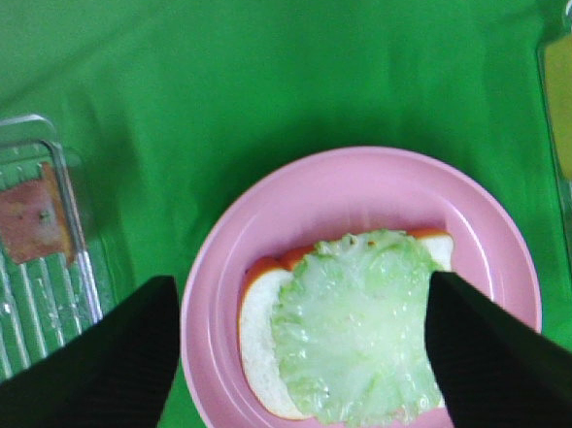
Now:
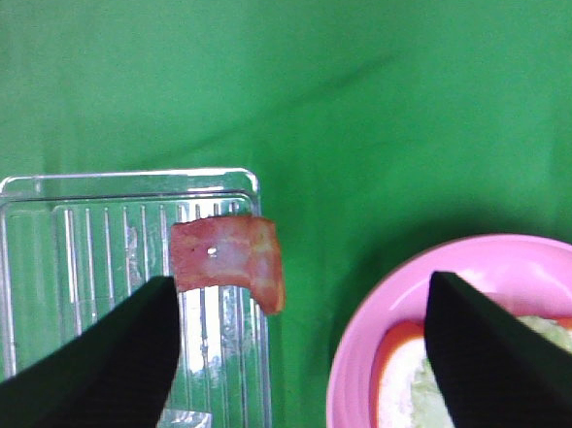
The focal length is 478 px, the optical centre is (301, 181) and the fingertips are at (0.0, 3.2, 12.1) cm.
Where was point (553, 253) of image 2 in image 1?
[398, 162]
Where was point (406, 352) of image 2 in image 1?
[261, 287]
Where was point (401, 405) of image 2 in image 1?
[264, 341]
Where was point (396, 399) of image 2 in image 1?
[258, 336]
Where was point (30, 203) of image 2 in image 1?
out of view
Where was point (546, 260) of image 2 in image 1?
[394, 169]
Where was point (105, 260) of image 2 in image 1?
out of view
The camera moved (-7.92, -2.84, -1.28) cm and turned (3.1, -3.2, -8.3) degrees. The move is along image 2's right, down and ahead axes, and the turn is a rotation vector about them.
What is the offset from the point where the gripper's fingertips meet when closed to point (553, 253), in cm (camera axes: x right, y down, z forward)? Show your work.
Same point in image 1: (398, 162)
Lens distortion: small
Corrected for the turn = (398, 162) rotated by (-3.1, 3.2, 8.3) degrees = (426, 204)
Parallax in x = 426 - 553 = -127 px
Pixels from centre = 426 - 301 = 125 px
Depth = (focal length × move right - pixels from centre × move ahead) / parallax = (478 × (-7.92) - 125 × (-1.28)) / (-127) = (-3785.76 - (-160)) / (-127) = -3625.76 / (-127) = 28.5 cm
Right of the camera ≈ 14.8 cm
Down from the camera ≈ 4.3 cm
Offset = (right, down, depth) - fingertips = (14.8, 4.3, 28.5) - (0.0, 3.2, 12.1) = (14.8, 1.1, 16.4) cm
Is that point where the fingertips would close? no
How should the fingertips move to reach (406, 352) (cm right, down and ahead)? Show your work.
Same point in image 1: (261, 287)
Lens distortion: small
Corrected for the turn = (261, 287) rotated by (-3.1, 3.2, 8.3) degrees = (270, 309)
Parallax in x = 270 - 406 = -136 px
Pixels from centre = 270 - 301 = -31 px
Depth = (focal length × move right - pixels from centre × move ahead) / parallax = (478 × (-7.92) - (-31) × (-1.28)) / (-136) = (-3785.76 - 39.68) / (-136) = -3825.44 / (-136) = 28.1 cm
Right of the camera = (x - centre x) × depth / focal length = (406 - 301) × 28.1 / 478 = 6.2 cm
Down from the camera = (y - centre y) × depth / focal length = (352 - 181) × 28.1 / 478 = 10.1 cm
Offset = (right, down, depth) - fingertips = (6.2, 10.1, 28.1) - (0.0, 3.2, 12.1) = (6.2, 6.9, 16.0) cm
Is that point where the fingertips would close? no
